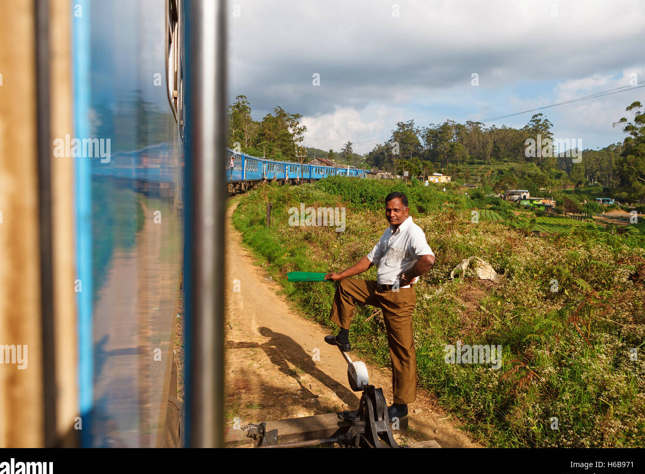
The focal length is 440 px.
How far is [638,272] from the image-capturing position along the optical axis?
6334 millimetres

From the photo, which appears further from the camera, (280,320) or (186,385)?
(280,320)

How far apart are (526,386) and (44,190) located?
4438mm

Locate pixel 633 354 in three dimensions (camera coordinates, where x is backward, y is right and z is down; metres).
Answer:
(-4.30, 3.02, 1.14)

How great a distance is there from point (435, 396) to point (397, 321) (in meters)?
1.47

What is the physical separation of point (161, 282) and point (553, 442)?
3448 millimetres

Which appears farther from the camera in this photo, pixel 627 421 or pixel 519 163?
pixel 519 163

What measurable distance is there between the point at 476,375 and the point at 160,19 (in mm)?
4197

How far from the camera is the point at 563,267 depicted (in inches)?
262

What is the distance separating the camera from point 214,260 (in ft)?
1.64

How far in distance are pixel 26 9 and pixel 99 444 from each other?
66 centimetres

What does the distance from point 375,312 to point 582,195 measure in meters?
40.6

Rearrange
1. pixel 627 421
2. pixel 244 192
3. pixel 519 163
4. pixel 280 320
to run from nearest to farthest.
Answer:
pixel 627 421 → pixel 280 320 → pixel 244 192 → pixel 519 163

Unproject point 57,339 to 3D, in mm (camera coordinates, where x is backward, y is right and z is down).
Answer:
(-605, -369, 143)

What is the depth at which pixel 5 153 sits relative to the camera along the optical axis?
0.54 meters

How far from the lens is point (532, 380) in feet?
13.7

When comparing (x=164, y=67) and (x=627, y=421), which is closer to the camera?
(x=164, y=67)

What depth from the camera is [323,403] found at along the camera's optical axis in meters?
4.26

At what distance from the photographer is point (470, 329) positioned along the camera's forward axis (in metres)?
5.44

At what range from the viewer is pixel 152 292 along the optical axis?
1454 millimetres

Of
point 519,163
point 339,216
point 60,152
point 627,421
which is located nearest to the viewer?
point 60,152

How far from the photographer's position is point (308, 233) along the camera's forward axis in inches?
457
